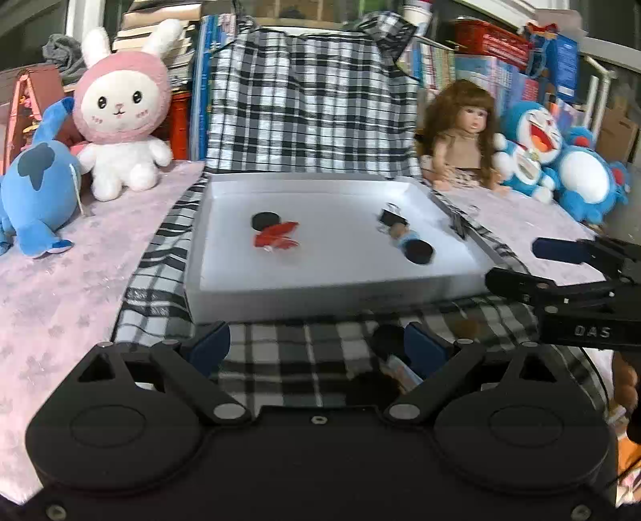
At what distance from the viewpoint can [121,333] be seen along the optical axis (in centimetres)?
18.1

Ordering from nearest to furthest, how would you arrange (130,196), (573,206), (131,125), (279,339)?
(279,339) < (131,125) < (130,196) < (573,206)

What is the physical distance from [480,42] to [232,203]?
0.696 meters

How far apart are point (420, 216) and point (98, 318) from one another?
0.391 meters

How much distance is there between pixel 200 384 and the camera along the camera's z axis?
6.7 cm

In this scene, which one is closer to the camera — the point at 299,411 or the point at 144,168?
the point at 299,411

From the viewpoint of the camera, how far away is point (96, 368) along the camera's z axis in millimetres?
68

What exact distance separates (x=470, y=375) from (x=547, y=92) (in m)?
0.905

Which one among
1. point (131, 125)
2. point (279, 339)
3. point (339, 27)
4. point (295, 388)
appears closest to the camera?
point (295, 388)

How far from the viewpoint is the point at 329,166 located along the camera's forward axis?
512mm

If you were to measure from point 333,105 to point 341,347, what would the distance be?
44.5 centimetres

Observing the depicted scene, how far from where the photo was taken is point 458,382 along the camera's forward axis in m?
0.068

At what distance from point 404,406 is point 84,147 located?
0.521m

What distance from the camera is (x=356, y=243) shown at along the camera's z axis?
32.0 centimetres

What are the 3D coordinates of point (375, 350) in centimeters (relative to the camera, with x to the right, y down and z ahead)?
(4.2, 7.1, 20.6)

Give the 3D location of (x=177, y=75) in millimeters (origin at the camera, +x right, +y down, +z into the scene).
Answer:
(-244, -304, 409)

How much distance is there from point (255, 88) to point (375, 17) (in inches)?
11.25

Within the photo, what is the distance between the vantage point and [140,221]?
32.7 centimetres

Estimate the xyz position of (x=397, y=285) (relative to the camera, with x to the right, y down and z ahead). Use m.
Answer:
(0.061, 0.026, 0.227)

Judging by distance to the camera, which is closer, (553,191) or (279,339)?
(279,339)

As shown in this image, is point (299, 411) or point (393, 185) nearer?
point (299, 411)

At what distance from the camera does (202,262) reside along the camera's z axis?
10.57 inches

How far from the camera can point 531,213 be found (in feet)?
1.590
